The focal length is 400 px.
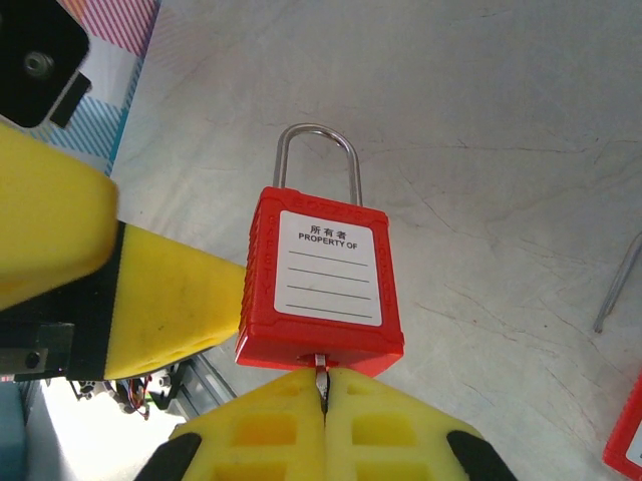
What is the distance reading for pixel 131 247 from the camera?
0.471ft

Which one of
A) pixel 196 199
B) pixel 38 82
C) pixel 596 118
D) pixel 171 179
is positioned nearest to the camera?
pixel 38 82

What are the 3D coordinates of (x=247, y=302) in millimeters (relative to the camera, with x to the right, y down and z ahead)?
(-16, 14, 93)

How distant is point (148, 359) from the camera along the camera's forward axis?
0.134m

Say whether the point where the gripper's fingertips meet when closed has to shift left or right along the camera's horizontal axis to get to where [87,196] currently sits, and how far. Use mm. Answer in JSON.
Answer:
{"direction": "left", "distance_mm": 36}

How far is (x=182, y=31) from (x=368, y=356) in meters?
0.542

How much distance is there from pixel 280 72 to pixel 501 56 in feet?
0.650

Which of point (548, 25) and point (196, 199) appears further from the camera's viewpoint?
point (196, 199)

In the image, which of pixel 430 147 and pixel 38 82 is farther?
pixel 430 147

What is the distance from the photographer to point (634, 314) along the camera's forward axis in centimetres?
17.2

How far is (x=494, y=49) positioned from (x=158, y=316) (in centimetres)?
22.9

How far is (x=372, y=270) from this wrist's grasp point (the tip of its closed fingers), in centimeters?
3.2

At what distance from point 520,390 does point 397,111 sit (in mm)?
184

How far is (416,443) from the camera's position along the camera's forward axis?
62 millimetres

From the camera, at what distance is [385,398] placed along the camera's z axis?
2.96 inches

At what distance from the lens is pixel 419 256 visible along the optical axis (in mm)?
243

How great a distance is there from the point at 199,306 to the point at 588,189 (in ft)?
0.609

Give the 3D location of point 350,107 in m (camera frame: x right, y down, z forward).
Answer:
(0.026, -0.101, 0.296)

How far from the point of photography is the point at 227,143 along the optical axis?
1.319ft

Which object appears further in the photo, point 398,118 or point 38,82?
point 398,118

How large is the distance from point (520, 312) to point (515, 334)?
0.038ft

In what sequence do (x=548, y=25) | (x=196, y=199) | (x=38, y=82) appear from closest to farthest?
(x=38, y=82) → (x=548, y=25) → (x=196, y=199)

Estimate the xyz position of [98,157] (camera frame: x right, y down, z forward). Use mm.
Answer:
(-360, -139, 648)

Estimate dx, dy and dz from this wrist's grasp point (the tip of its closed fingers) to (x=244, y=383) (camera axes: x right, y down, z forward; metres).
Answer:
(-0.064, 0.087, 0.246)

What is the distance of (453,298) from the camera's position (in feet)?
0.742

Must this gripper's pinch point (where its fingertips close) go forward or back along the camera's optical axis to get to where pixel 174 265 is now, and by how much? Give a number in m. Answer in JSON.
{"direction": "forward", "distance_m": 0.047}

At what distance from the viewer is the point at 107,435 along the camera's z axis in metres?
0.503
